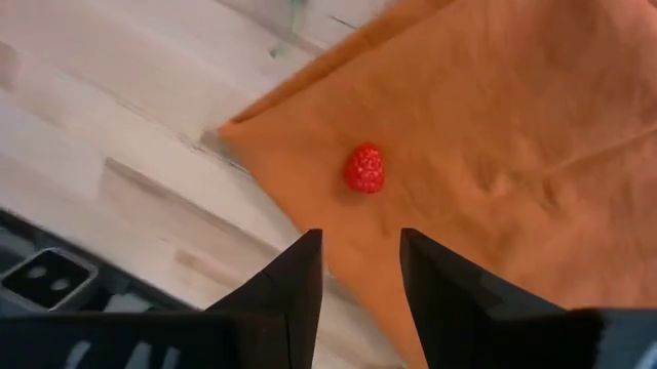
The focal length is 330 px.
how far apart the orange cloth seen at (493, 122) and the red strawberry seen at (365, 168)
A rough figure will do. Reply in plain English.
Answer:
A straight line from the orange cloth seen at (493, 122) to the red strawberry seen at (365, 168) would be 7 centimeters long.
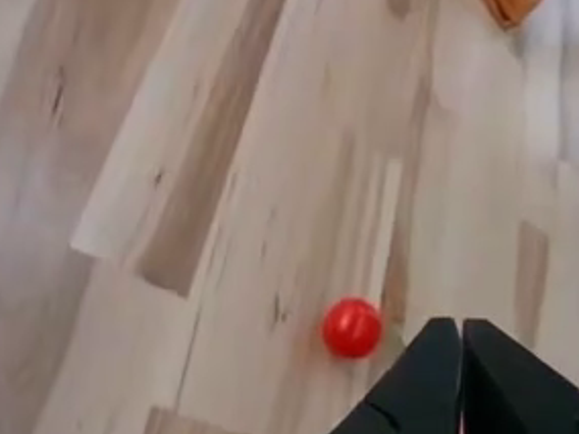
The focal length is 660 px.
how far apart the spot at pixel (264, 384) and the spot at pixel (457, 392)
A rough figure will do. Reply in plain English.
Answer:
A straight line from the spot at pixel (264, 384) to the spot at pixel (457, 392) would be 19 centimeters long.
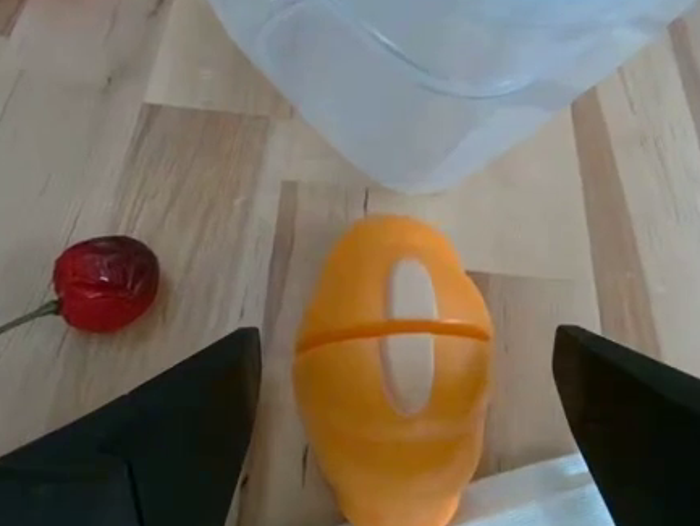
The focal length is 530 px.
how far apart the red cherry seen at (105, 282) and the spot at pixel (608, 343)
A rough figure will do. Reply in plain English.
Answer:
A straight line from the red cherry seen at (105, 282) to the spot at pixel (608, 343) would be 10 centimeters long.
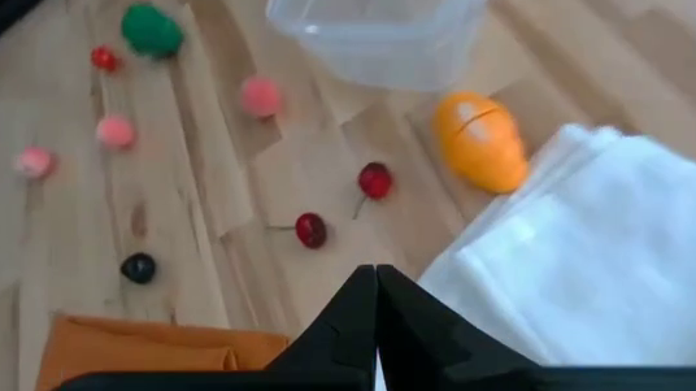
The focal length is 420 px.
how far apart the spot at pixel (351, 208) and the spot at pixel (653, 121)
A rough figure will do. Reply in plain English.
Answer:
A straight line from the spot at pixel (351, 208) to the spot at pixel (653, 121) would be 18 centimeters long.
